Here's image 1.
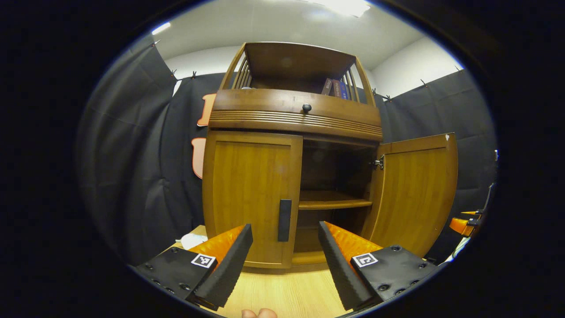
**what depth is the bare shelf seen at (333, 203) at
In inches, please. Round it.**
16 inches

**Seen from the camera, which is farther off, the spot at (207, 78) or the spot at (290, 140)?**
the spot at (207, 78)

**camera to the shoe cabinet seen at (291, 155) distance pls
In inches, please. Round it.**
15 inches

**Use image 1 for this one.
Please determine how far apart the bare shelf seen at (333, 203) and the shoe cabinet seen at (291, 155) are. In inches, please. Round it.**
9 inches

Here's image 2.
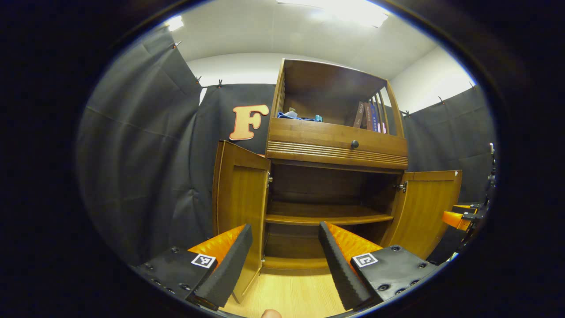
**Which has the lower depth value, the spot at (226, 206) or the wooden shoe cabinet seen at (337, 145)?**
the spot at (226, 206)

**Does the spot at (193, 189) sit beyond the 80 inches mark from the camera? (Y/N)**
N

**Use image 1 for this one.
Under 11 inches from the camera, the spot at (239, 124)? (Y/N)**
N

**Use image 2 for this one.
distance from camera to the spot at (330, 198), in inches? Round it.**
32 inches

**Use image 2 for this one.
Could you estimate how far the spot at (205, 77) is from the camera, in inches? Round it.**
52 inches

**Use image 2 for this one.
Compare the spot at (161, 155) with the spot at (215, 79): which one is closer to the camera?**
the spot at (161, 155)

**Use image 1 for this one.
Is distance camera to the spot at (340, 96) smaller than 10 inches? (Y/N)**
N

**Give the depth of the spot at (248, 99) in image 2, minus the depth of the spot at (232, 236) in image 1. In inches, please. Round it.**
36 inches

